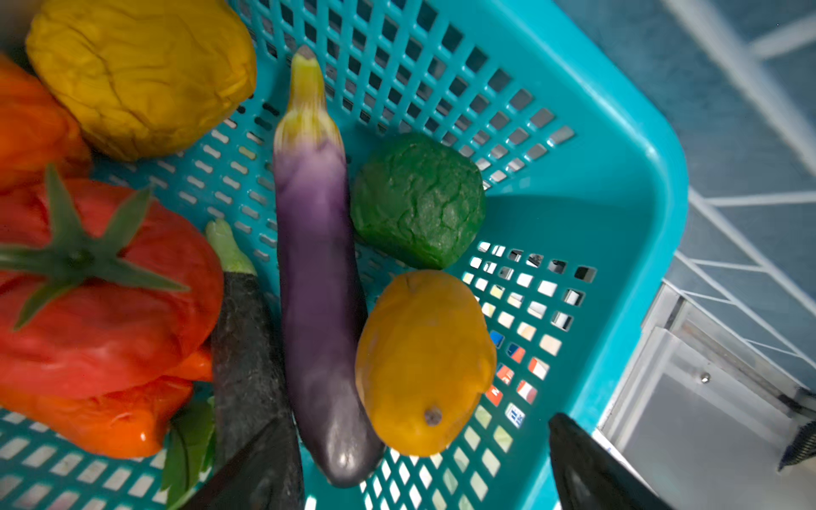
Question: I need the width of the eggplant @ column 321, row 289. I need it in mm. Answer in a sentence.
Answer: The real-world width of the eggplant @ column 321, row 289 is close to 38mm.

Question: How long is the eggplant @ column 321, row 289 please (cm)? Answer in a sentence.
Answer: Measured along its longest side, the eggplant @ column 321, row 289 is about 19.4cm.

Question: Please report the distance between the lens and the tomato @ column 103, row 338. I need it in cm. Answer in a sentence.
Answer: Seen from the camera, the tomato @ column 103, row 338 lies at a depth of 8.9cm.

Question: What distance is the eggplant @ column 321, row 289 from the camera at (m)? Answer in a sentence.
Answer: The estimated depth of the eggplant @ column 321, row 289 from the camera is 0.141m.

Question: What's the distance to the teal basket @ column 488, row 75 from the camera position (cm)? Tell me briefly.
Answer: The teal basket @ column 488, row 75 sits 10.4cm from the camera.

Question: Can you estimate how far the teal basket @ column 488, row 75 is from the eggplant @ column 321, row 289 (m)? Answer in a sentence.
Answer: The distance separating the eggplant @ column 321, row 289 and the teal basket @ column 488, row 75 is roughly 0.111m.

